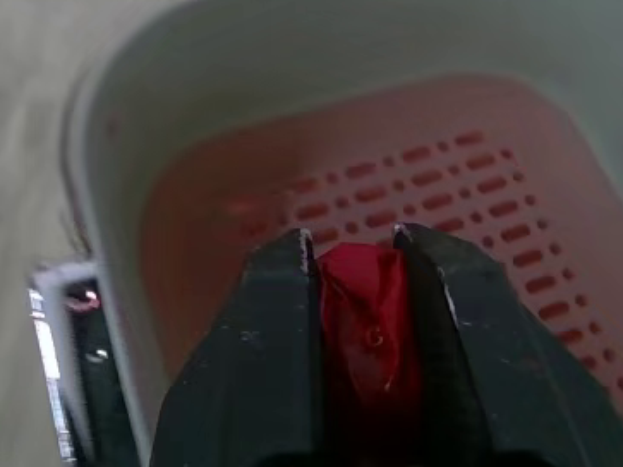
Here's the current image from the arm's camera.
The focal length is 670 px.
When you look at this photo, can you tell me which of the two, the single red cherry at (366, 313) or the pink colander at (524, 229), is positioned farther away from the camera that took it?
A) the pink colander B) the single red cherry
A
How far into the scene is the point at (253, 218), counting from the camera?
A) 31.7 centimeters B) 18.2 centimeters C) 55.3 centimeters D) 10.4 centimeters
B
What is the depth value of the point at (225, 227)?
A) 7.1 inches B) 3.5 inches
A
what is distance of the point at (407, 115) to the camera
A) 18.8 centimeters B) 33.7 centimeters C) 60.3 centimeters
A
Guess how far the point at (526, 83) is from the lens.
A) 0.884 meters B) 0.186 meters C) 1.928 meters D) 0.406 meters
B
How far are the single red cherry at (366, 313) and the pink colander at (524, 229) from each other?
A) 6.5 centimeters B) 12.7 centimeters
B
